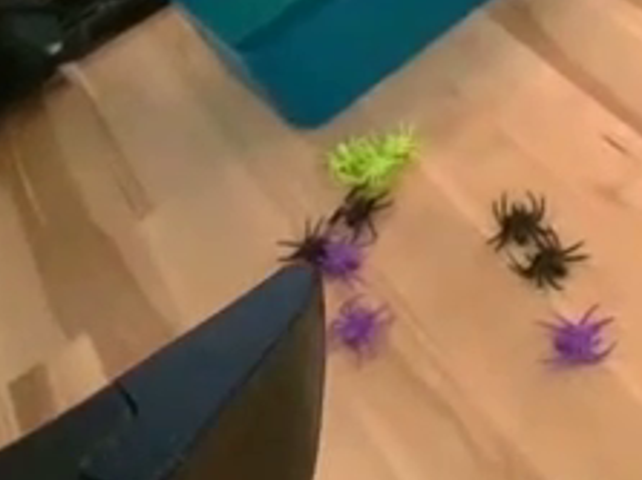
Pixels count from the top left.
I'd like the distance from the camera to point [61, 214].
roughly 21.4 in

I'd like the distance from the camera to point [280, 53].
roughly 18.5 in

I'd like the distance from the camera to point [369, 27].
roughly 19.1 in

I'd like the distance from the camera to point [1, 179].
roughly 22.9 in

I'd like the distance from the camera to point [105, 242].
roughly 20.3 in

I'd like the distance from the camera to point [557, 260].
roughly 15.8 in

